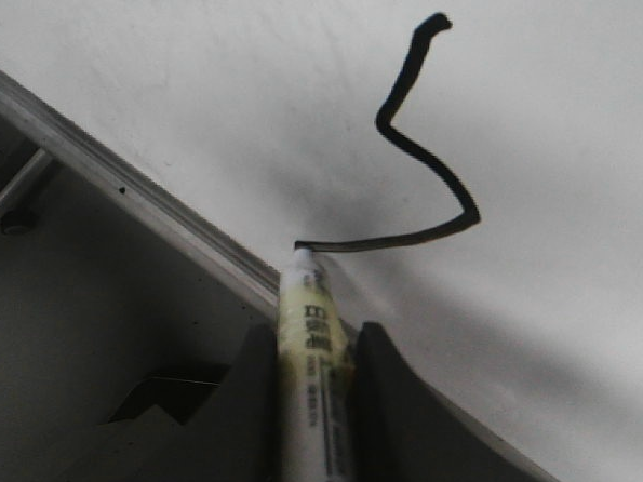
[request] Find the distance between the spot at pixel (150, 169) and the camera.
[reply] Roughly 20.9 centimetres.
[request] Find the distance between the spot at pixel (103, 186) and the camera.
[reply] Roughly 22.1 centimetres.
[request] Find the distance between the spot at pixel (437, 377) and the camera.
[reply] Roughly 18.4 centimetres.
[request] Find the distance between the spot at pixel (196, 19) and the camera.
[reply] Roughly 16.8 centimetres.
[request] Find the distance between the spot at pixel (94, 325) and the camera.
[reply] Roughly 120.7 centimetres.
